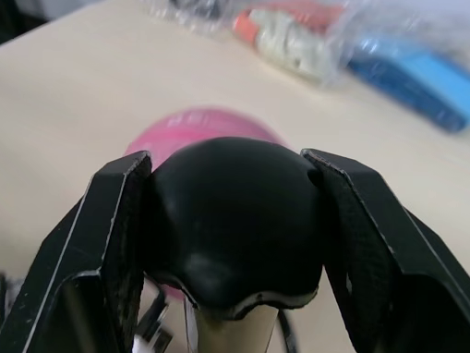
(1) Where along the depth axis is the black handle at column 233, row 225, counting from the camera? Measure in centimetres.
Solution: 7.0
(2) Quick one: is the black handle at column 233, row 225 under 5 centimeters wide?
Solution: Yes
